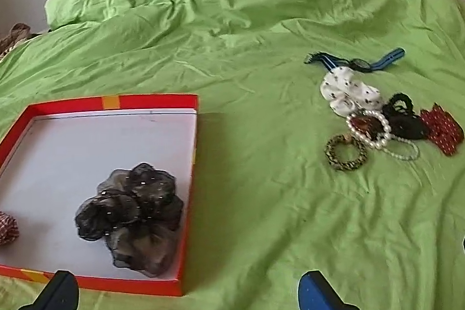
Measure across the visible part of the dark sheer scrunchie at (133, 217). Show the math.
Actual size ≈ 8.5 cm
Opposite edges: (110, 254), (174, 177)
Size in the image = sqrt((174 - 110)^2 + (254 - 177)^2) = 100 px
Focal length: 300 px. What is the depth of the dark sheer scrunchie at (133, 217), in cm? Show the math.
Distance from the camera = focal length * actual size / size in the image = 300 * 8.5 / 100 = 25.5 cm
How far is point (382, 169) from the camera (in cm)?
31.1
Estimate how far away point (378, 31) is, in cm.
49.0
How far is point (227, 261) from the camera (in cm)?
25.2
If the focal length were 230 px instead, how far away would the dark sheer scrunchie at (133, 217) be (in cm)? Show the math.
Distance from the camera = focal length * actual size / size in the image = 230 * 8.5 / 100 = 19.6 cm
